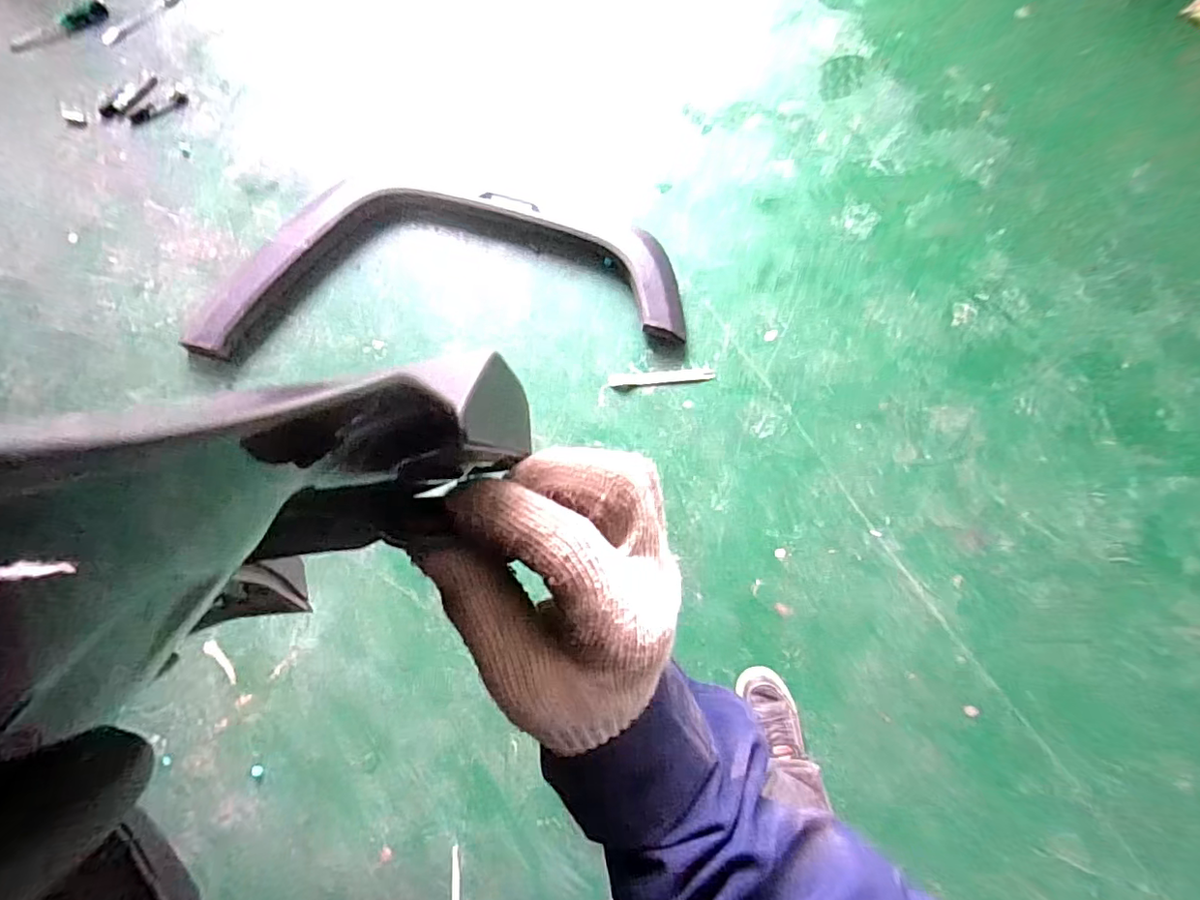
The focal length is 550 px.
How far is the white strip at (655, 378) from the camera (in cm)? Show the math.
Opposite edges: (606, 382), (716, 375)
Real size across the line of sight ≈ 24.4 cm
Size in the image = √((716 − 606)² + (382 − 375)²) = 110 px
Depth = focal length × real size / size in the image = 550 × 24.4 / 110 = 122.0 cm
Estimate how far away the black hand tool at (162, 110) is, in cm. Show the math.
Opposite edges: (129, 121), (188, 96)
Real size across the line of sight ≈ 15.5 cm
Size in the image = √((188 − 129)² + (121 − 96)²) = 64 px
Depth = focal length × real size / size in the image = 550 × 15.5 / 64 = 133.2 cm
